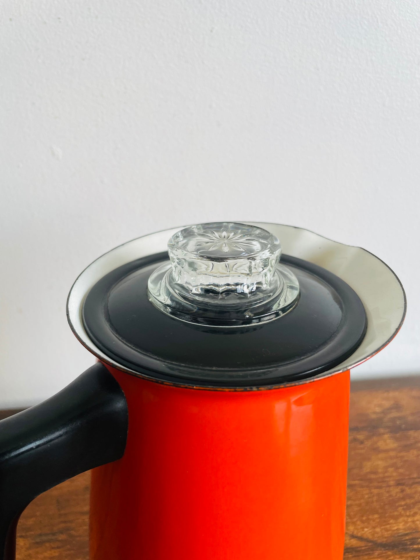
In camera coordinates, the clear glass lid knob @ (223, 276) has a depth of 25.7 centimeters.
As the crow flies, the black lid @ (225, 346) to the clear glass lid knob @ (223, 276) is 2.9 centimeters.
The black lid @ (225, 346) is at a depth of 24.0 centimeters.
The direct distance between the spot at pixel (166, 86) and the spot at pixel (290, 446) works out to 21.5 centimeters.
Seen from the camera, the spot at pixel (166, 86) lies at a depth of 38.0 centimeters.
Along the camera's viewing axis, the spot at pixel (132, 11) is 36.0 centimeters out.
